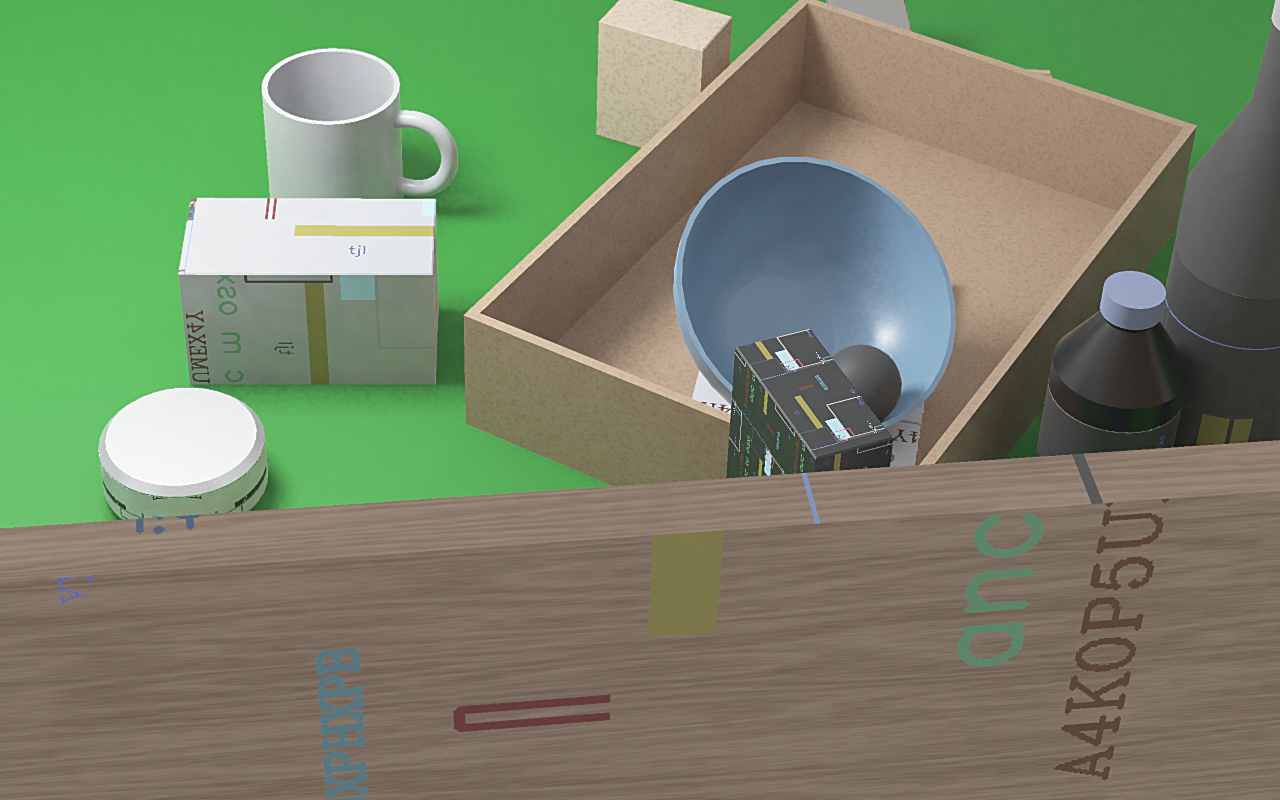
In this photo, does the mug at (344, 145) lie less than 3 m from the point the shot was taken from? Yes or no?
Yes.
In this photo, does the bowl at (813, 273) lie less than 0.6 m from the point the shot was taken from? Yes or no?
No.
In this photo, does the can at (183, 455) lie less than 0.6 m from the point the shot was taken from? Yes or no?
No.
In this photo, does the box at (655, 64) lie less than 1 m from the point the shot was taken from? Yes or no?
No.
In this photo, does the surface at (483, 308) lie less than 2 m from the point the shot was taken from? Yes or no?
Yes.
